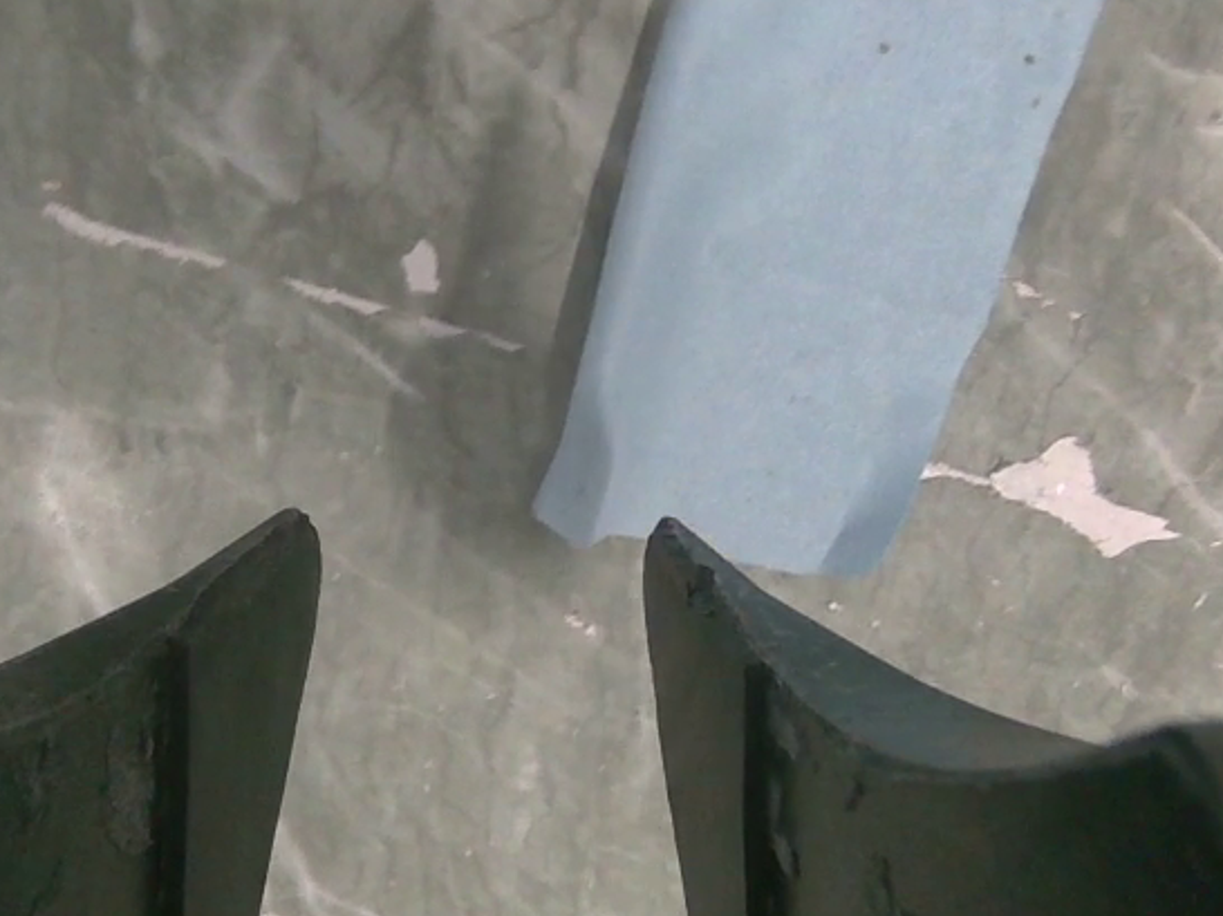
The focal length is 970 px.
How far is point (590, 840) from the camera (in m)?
0.203
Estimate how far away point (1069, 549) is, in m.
0.186
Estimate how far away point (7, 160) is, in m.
0.159
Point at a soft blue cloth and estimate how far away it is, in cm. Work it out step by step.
Pixel: (885, 5)
Opposite edges: (634, 146), (1010, 248)
Span in the image = √((1010 − 634)² + (248 − 146)²) = 390 px
True span ≈ 6.8 cm
Distance from the camera = focal length × true span / span in the image = 970 × 6.8 / 390 = 16.9 cm
